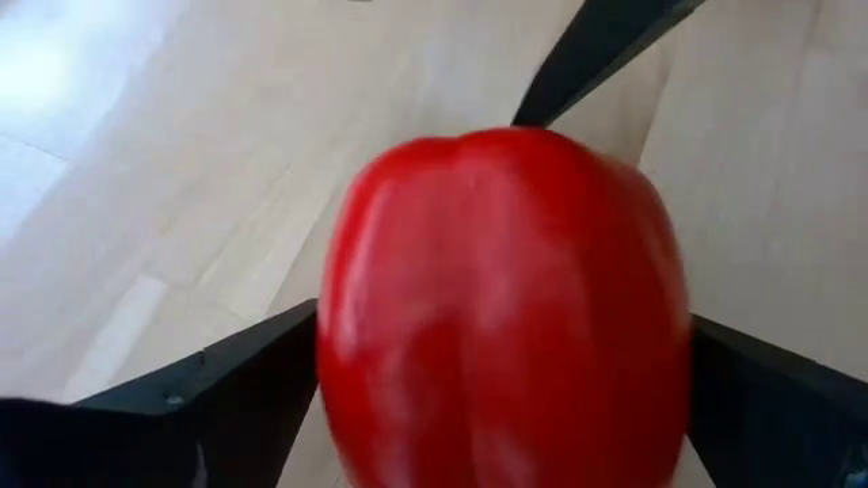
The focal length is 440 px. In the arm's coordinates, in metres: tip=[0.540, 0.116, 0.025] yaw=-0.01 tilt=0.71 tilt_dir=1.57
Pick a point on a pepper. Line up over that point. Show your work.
Pepper: pixel (502, 283)
Going straight down, the gripper lands at: (478, 325)
Gap right in the image ≈ 0.000 m
Gap up in the image ≈ -0.002 m
Image right, in the arm's axes = (cos(yaw), sin(yaw)) = (cos(-0.01), sin(-0.01)) = (1.000, -0.010)
Image up, in the arm's axes = (-sin(yaw), cos(yaw)) = (0.010, 1.000)
Move = gap right · image right + gap up · image up = 0.000 · (1.000, -0.010) + (-0.002) · (0.010, 1.000) = (0.000, -0.002) m
Goal = tip + move = (0.540, 0.116) + (0.000, -0.002) = (0.540, 0.114) m
Length of the move = √(0.000² + (-0.002)²) = 0.002 m
Lined up already (within 0.02 m)? 0.002 < 0.02, so yes
